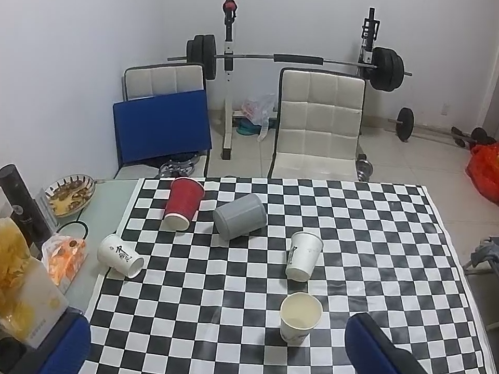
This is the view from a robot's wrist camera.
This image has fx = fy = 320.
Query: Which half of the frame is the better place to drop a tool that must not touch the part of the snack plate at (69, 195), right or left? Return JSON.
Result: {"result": "right"}
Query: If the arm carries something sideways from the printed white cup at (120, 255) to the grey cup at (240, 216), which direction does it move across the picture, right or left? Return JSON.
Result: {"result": "right"}
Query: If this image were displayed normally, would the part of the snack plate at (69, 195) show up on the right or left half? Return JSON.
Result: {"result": "left"}
